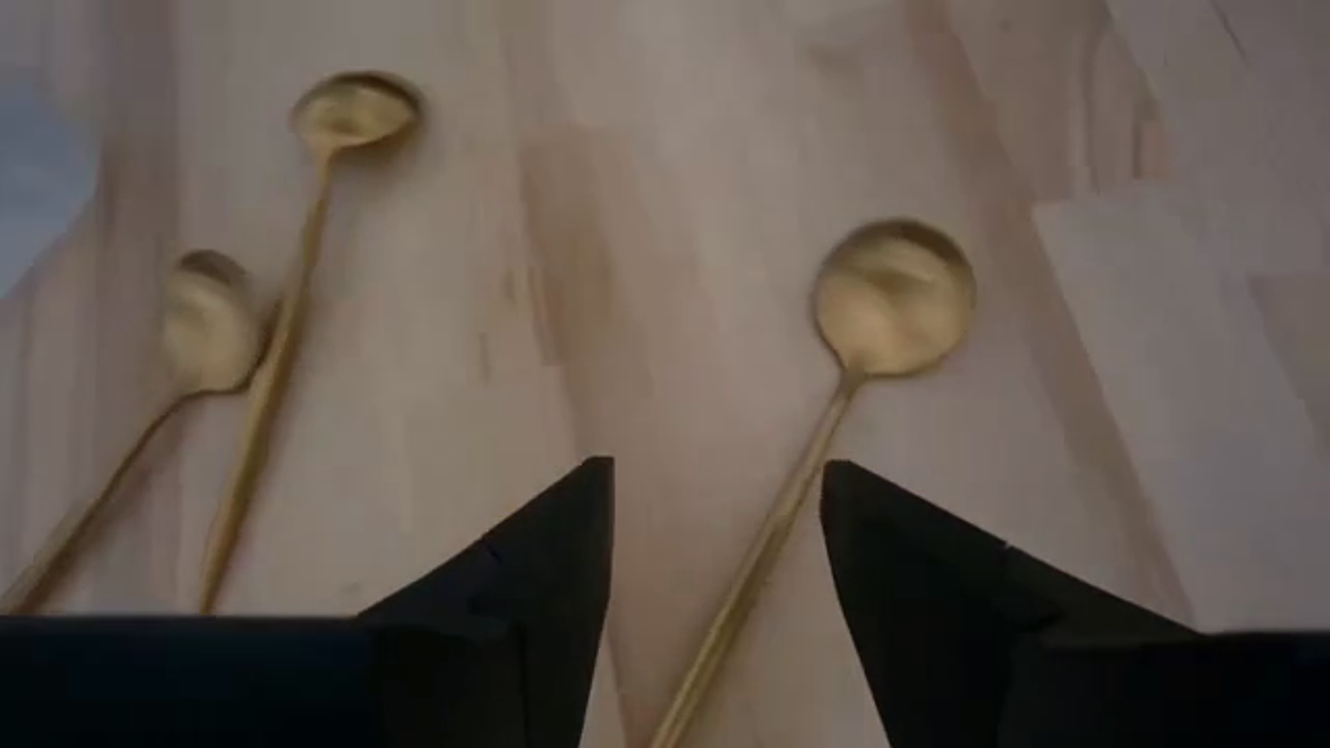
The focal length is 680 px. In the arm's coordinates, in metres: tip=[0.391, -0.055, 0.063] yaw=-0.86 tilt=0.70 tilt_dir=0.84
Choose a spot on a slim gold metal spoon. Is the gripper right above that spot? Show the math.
Slim gold metal spoon: at (210, 325)
Going straight down, the gripper lands at: (738, 543)
Offset right in the picture ≈ -0.146 m
Offset up in the picture ≈ 0.059 m
Picture right, in the arm's axes = (cos(yaw), sin(yaw)) = (cos(-0.86), sin(-0.86)) = (0.652, -0.758)
Picture up, in the arm's axes = (-sin(yaw), cos(yaw)) = (0.758, 0.652)
Move = offset right · picture right + offset up · picture up = -0.146 · (0.652, -0.758) + 0.059 · (0.758, 0.652) = (-0.050, 0.149) m
New position = tip + move = (0.391, -0.055) + (-0.050, 0.149) = (0.341, 0.094) m
Distance to move = √((-0.050)² + 0.149²) = 0.157 m
Lined up (within 0.02 m)? 0.157 ≥ 0.02, so no
